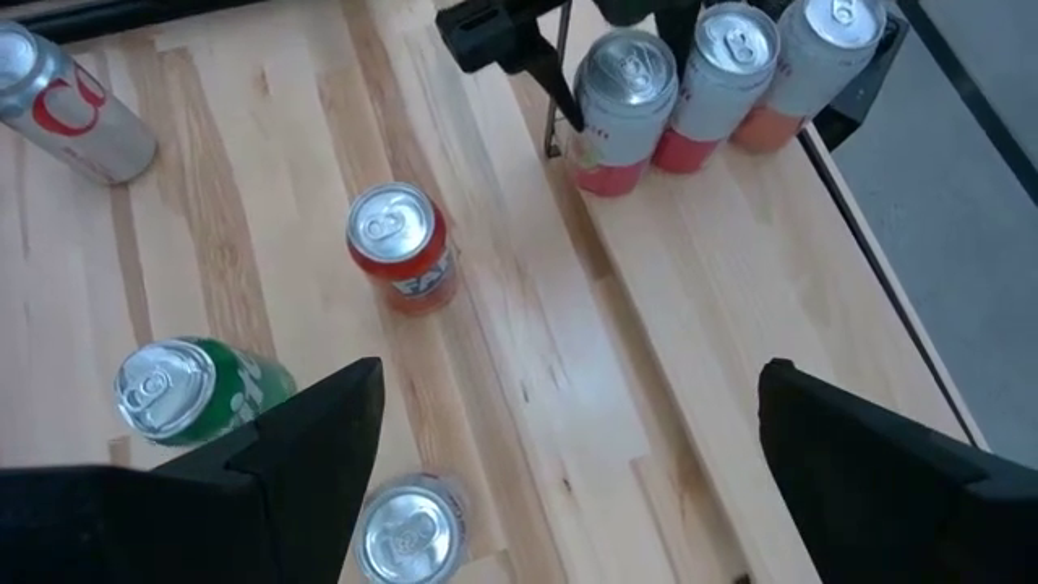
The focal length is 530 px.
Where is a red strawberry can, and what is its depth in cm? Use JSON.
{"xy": [625, 83], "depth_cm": 32.2}
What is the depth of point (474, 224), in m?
0.47
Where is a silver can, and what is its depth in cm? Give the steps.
Location: (59, 106)
Opposite edges: (40, 145), (87, 73)
Span in the image = √((87 − 40)² + (145 − 73)²) = 86 px
True span ≈ 6.3 cm
Depth = focal length × true span / span in the image = 530 × 6.3 / 86 = 38.8 cm
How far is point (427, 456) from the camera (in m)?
0.41
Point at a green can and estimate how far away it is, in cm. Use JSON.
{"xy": [197, 386], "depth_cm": 29.1}
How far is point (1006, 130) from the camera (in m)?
1.53
